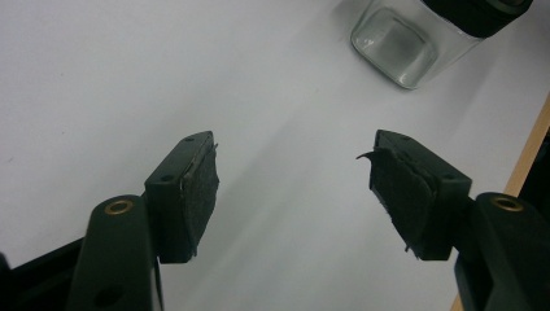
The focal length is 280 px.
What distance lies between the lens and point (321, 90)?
215mm

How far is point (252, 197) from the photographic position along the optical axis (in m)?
0.181

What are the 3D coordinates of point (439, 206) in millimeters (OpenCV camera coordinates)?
(43, 13, 74)

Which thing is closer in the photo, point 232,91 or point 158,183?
point 158,183

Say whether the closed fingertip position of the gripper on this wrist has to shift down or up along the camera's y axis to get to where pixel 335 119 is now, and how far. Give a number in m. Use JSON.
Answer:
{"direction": "up", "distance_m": 0.022}

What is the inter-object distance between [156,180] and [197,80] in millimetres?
139

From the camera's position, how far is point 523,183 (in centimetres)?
22.6

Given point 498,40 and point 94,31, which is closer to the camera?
point 94,31

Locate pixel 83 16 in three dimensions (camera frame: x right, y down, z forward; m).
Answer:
(-0.134, -0.098, 0.195)

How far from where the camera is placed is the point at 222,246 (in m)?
0.169

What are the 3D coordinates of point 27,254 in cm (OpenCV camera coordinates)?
(-13.2, 5.3, 15.0)

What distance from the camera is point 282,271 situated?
17.1 cm

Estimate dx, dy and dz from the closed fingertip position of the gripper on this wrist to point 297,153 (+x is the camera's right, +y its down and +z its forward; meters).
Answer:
(0.011, 0.003, 0.089)

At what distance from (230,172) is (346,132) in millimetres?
91

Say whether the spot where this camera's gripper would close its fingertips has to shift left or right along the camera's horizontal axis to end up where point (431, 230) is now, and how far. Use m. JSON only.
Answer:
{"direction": "right", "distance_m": 0.038}

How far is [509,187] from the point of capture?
0.727 ft

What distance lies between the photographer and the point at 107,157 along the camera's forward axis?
172 mm

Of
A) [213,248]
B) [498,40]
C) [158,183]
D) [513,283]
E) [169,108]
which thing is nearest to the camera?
[513,283]

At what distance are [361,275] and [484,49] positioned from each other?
240 millimetres

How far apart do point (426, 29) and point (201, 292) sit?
0.216 meters

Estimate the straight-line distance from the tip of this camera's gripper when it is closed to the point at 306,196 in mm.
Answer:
88

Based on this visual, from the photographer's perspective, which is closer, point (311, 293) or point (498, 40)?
point (311, 293)

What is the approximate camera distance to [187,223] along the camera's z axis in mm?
77

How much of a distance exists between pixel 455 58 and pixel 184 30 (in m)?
0.191

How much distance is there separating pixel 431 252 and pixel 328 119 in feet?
0.463

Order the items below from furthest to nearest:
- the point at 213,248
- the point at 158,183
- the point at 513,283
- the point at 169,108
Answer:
the point at 169,108 → the point at 213,248 → the point at 158,183 → the point at 513,283

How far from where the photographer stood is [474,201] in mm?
71
